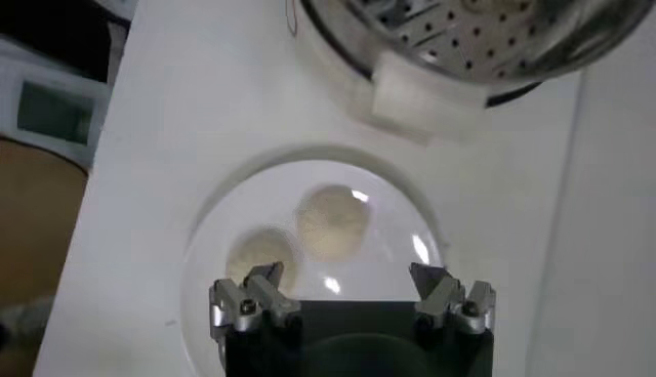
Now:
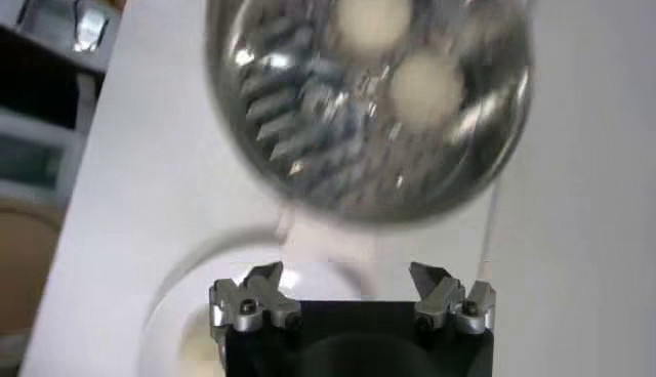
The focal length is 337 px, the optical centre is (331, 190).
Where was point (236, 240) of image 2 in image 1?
[287, 160]
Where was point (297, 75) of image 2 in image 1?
out of view
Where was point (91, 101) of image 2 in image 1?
[123, 52]
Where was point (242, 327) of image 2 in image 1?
on the gripper
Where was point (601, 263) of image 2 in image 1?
out of view
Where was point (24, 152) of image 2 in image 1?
[56, 104]
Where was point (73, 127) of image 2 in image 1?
[105, 81]
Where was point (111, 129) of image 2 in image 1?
[150, 31]
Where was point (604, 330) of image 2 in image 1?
out of view
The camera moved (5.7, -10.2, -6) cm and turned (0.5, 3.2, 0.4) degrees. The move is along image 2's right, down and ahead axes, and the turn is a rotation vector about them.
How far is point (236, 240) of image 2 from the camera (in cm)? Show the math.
In image 1: (287, 160)
Lens distortion: small
Corrected for the turn = (287, 160) rotated by (-0.5, -3.2, -0.4) degrees = (268, 163)
Parallax in y = 163 − 240 = -77 px
Pixels from centre = 163 − 190 = -27 px
Depth = (focal length × move down − pixels from centre × move ahead) ÷ parallax = (337 × (-10.2) − (-27) × (-6)) ÷ (-77) = (-3437.4 − 162) ÷ (-77) = -3599.4 ÷ (-77) = 46.7 cm
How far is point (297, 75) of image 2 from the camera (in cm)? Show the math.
In image 1: out of view, so can't triangulate
Estimated depth ≈ 35.1 cm
